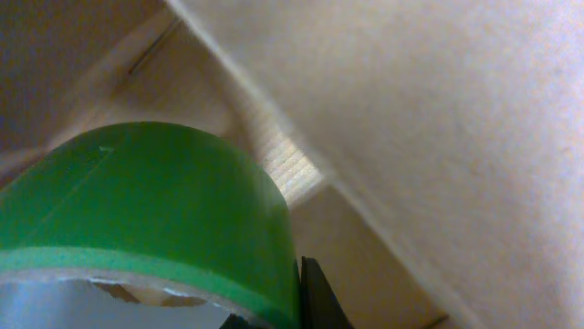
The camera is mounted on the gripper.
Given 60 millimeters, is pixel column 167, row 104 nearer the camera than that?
No
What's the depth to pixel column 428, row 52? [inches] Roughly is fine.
5 inches
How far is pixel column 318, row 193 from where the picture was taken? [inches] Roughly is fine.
5 inches
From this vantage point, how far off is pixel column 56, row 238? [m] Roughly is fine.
0.05 meters
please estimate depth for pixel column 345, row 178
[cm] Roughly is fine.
13 centimeters
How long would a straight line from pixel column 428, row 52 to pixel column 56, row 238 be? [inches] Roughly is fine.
5 inches
